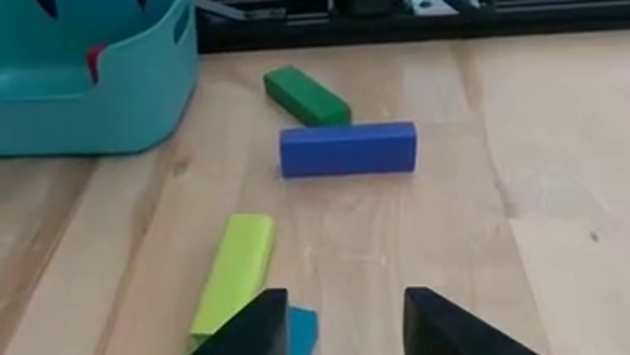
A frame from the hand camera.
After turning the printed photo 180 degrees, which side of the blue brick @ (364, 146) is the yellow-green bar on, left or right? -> right
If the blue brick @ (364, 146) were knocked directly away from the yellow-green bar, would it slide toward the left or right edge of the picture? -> right
